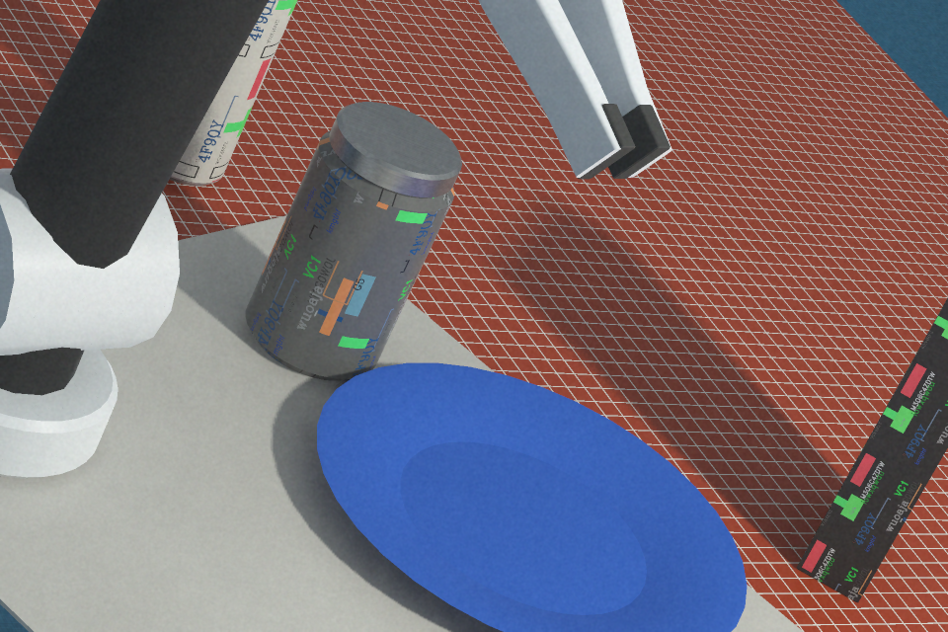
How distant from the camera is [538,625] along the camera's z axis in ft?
5.359

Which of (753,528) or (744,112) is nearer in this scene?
(753,528)

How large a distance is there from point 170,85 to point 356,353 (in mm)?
314

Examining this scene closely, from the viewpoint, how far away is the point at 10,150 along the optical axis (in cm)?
184.2

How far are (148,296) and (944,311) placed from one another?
42.6cm

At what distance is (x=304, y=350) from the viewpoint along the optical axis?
1751mm

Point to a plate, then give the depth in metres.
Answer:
(525, 505), 1.737 metres

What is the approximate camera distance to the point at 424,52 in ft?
7.079

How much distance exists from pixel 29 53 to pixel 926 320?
23.69 inches

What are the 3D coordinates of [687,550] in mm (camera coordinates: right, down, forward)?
(113, 124, 1749)

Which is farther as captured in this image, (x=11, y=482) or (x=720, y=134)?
(x=720, y=134)

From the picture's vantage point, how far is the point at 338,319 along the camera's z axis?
5.710 feet

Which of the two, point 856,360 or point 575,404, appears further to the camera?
point 856,360

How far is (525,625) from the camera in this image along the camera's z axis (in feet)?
5.337

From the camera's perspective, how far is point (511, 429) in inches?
70.33

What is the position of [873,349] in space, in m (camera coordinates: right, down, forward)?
(0.249, 0.021, 2.061)

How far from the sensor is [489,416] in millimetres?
1785

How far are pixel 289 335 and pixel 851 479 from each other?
1.019 feet
